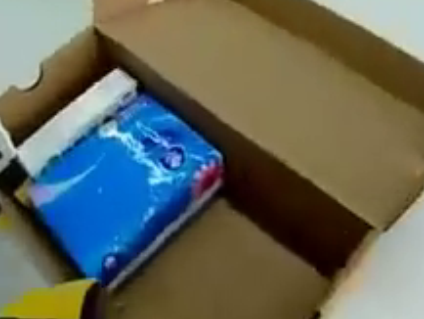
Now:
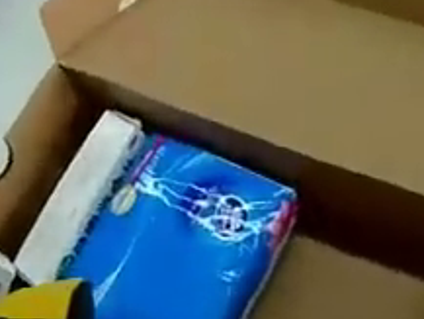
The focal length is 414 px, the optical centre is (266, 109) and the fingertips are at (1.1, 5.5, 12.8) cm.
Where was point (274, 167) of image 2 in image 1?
[213, 135]
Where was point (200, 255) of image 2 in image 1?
[142, 179]
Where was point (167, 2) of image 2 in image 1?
[183, 8]
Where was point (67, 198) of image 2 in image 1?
[68, 118]
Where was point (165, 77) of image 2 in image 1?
[165, 57]
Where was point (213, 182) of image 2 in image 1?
[169, 134]
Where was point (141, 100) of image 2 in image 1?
[143, 68]
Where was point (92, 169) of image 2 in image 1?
[93, 104]
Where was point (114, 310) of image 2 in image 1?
[72, 198]
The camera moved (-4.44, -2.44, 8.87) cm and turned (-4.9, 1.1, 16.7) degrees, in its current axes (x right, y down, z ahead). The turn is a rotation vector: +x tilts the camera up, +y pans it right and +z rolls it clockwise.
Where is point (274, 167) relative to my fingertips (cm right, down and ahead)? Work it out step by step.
Same point in image 1: (213, 135)
Lens distortion: small
Corrected for the turn = (213, 135) rotated by (4.9, -1.1, -16.7) degrees = (210, 115)
Parallax in x = 210 - 274 = -64 px
Pixels from centre = 210 - 266 = -56 px
Depth = (focal length × move right - pixels from centre × move ahead) / parallax = (414 × (-4.44) - (-56) × 8.87) / (-64) = (-1838.16 - (-496.72)) / (-64) = -1341.44 / (-64) = 21.0 cm
Right of the camera = (x - centre x) × depth / focal length = (274 - 266) × 21.0 / 414 = 0.4 cm
Down from the camera = (y - centre y) × depth / focal length = (167 - 109) × 21.0 / 414 = 2.9 cm
Offset = (right, down, depth) - fingertips = (0.4, 2.9, 21.0) - (1.1, 5.5, 12.8) = (-0.7, -2.6, 8.2) cm
If I closed now, would that point be between the fingertips? no
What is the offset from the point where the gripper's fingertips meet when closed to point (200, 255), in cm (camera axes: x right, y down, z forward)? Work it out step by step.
Same point in image 1: (142, 179)
Lens distortion: noticeable, but triangulation still works here
Corrected for the turn = (142, 179) rotated by (4.9, -1.1, -16.7) degrees = (155, 177)
Parallax in y = 177 - 255 = -78 px
Pixels from centre = 177 - 109 = 68 px
Depth = (focal length × move down - pixels from centre × move ahead) / parallax = (414 × (-2.44) - 68 × 8.87) / (-78) = (-1010.16 - 603.16) / (-78) = -1613.32 / (-78) = 20.7 cm
Right of the camera ≈ -3.4 cm
Down from the camera ≈ 7.7 cm
Offset = (right, down, depth) - fingertips = (-3.4, 7.7, 20.7) - (1.1, 5.5, 12.8) = (-4.5, 2.2, 7.9) cm
If I closed now, would that point be between the fingertips? no
